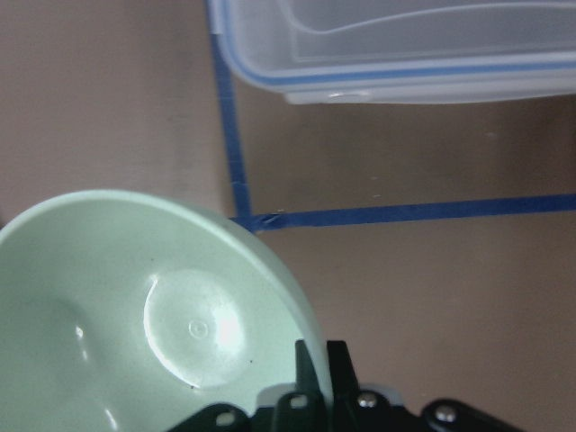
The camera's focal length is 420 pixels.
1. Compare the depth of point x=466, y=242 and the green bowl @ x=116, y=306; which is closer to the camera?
green bowl @ x=116, y=306
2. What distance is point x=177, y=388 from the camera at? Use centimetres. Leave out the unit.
19.3
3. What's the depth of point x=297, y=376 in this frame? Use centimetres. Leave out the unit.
13.1
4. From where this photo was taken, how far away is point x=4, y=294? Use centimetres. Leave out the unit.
15.4
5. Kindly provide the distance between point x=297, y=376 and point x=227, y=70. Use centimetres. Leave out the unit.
17.9
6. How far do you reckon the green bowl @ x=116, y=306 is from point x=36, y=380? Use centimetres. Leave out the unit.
4.0
